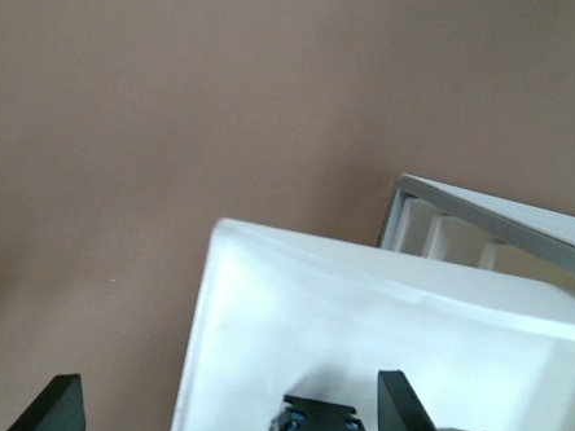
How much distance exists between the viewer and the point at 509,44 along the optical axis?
1.327 feet

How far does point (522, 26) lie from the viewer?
402 mm

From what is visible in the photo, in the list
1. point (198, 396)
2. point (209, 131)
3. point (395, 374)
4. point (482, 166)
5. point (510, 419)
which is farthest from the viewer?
point (482, 166)

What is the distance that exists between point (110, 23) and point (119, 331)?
0.254 metres

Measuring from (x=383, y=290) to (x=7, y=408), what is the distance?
422 mm

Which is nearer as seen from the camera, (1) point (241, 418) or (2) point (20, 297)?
(1) point (241, 418)

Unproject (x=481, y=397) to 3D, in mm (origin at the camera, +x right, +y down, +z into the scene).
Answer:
(81, 76, 216)

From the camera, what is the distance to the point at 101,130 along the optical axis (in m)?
0.386

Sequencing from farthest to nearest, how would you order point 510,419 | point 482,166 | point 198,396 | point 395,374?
1. point 482,166
2. point 510,419
3. point 198,396
4. point 395,374

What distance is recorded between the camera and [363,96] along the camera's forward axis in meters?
0.402

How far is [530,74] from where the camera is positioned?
1.353ft

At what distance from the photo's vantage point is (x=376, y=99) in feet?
1.325

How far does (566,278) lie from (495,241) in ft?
0.162

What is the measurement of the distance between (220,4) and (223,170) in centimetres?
12.8

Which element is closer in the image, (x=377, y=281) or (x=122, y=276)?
(x=377, y=281)

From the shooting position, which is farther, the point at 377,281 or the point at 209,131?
the point at 209,131

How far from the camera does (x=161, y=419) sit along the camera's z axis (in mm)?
456

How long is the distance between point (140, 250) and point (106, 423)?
0.556 ft

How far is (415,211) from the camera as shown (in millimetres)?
391

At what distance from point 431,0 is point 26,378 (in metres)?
0.464

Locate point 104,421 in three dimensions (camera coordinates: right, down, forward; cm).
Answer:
(-16.6, 18.6, 45.0)

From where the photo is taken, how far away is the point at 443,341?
0.204m

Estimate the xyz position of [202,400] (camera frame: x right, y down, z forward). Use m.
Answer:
(-0.034, 0.073, 0.199)
